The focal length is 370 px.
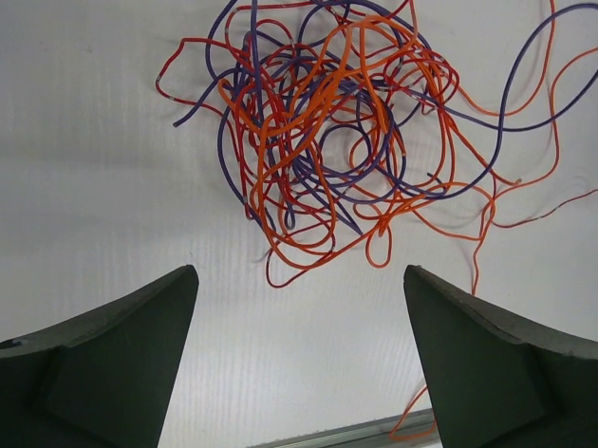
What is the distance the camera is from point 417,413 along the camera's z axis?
0.308 metres

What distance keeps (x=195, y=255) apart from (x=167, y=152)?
56 mm

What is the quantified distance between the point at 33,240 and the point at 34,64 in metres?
0.076

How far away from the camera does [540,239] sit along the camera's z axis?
301mm

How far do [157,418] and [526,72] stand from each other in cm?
28.8

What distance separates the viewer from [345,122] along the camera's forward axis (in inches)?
8.02

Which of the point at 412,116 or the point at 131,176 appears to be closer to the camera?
the point at 131,176

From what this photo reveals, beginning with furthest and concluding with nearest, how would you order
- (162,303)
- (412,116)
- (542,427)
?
(412,116), (162,303), (542,427)

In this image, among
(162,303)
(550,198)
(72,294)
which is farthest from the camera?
(550,198)

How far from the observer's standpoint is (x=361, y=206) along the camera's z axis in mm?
226

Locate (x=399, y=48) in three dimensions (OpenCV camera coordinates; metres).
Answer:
(0.054, -0.095, 0.201)

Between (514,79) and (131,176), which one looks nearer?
(131,176)

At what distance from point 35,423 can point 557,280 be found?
1.266 feet

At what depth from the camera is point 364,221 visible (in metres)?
0.230

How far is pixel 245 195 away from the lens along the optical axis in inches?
7.69

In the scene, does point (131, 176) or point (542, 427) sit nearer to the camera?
point (542, 427)

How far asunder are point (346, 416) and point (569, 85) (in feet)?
0.967

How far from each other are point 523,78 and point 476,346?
232mm

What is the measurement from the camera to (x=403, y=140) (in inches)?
8.87

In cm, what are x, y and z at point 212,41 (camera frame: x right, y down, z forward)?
(-4.0, -8.3, 16.7)

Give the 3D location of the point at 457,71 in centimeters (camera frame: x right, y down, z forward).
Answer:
(9.6, -9.3, 22.6)

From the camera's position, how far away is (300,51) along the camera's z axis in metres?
0.183

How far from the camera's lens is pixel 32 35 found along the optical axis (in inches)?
5.76
